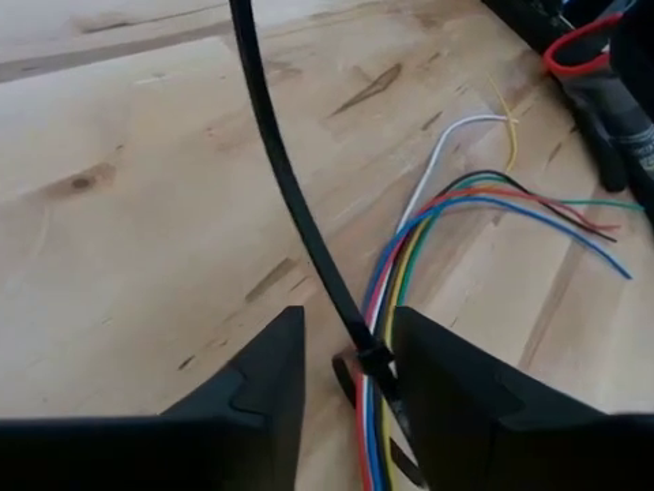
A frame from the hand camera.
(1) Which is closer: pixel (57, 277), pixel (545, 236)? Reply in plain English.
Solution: pixel (57, 277)
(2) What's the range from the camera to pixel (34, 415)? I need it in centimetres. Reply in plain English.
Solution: I'd estimate 11.1 cm.
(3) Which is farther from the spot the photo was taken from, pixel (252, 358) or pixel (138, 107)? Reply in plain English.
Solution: I'd go with pixel (138, 107).
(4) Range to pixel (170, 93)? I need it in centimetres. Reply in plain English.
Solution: Around 19.3 cm.
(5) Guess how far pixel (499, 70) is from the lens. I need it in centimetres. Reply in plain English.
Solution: Close to 39.3 cm.
